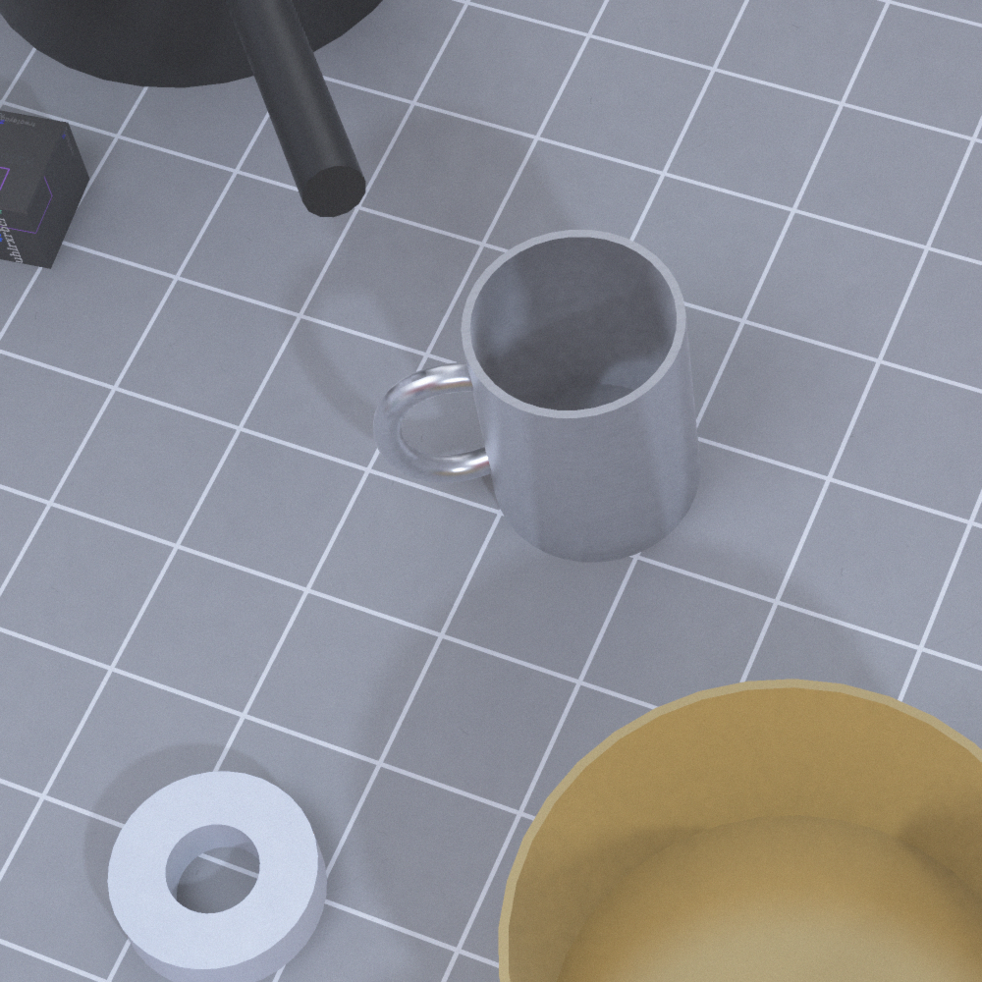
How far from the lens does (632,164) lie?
1.137m

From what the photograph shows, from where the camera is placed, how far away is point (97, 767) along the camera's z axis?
1.033 m

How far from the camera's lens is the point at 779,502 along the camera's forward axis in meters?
1.056

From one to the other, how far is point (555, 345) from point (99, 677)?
20.0 cm

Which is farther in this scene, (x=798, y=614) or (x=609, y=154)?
(x=609, y=154)

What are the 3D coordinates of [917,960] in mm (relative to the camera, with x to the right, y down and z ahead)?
(138, 152, 961)

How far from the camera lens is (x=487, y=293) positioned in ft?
3.294

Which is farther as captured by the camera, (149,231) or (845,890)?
(149,231)

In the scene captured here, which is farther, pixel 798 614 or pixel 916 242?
pixel 916 242

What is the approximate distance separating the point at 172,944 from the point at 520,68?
386 millimetres

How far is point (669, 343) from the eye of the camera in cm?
102.9

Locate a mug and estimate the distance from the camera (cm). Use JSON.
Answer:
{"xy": [570, 355], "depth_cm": 106.7}

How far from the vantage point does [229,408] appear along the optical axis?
3.615ft

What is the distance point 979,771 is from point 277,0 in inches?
14.31

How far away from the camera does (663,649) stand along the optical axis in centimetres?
103.2

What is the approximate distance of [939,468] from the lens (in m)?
1.056

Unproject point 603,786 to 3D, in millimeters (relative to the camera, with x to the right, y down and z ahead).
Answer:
(35, 92, 926)

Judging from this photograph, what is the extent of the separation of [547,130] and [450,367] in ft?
0.606
